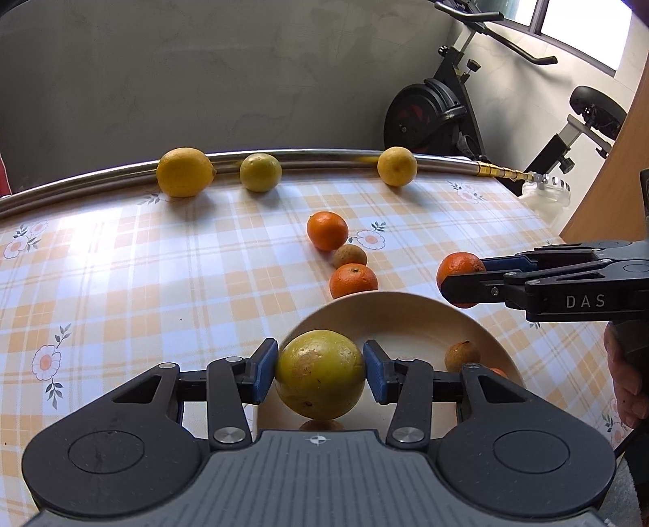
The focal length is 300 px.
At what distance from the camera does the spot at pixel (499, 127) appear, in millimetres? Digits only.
1062
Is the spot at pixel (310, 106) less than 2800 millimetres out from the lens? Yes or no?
yes
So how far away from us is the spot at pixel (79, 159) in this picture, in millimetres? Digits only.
976
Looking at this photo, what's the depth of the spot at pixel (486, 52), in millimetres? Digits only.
962
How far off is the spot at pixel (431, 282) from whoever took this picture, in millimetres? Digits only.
282
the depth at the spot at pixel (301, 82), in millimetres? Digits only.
1162
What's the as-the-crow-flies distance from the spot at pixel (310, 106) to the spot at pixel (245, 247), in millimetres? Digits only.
1254
